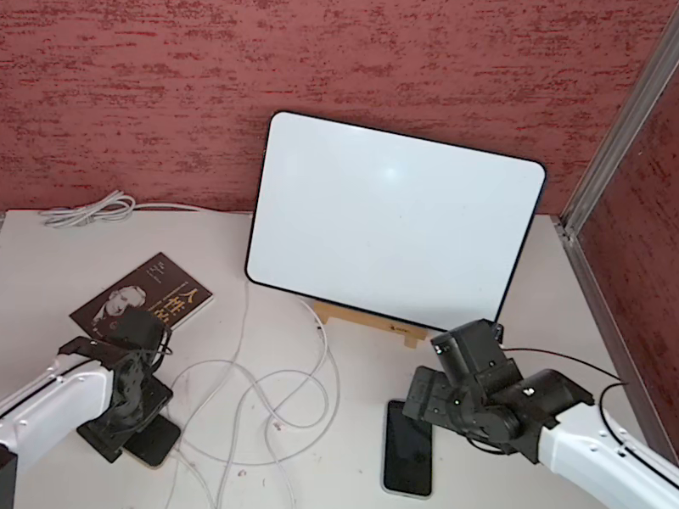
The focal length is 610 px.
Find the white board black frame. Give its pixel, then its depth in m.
(421, 230), 0.917 m
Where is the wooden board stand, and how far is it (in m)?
(413, 336), 1.017 m
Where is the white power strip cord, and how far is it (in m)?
(116, 202), 1.211 m
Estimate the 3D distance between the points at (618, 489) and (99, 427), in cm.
58.6
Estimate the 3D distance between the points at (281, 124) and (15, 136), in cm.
51.2
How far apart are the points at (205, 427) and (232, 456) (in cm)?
6.1
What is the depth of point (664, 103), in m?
1.014
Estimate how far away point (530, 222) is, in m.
0.909
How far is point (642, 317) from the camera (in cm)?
106.1
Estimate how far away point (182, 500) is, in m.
0.875
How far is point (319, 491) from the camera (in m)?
0.892
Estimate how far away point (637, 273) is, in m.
1.073
